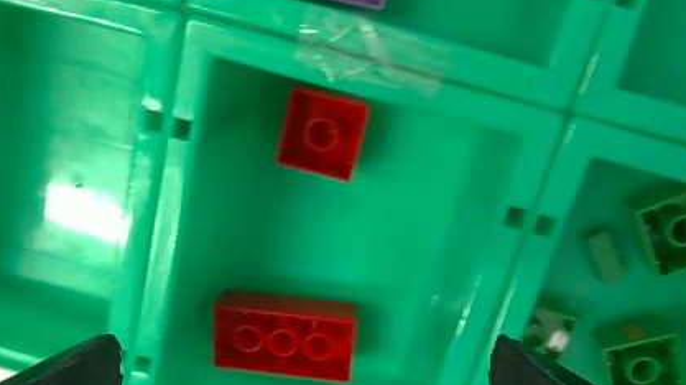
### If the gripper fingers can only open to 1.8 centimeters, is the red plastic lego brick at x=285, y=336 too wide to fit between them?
yes

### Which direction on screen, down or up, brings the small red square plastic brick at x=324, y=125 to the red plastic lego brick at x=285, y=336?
down

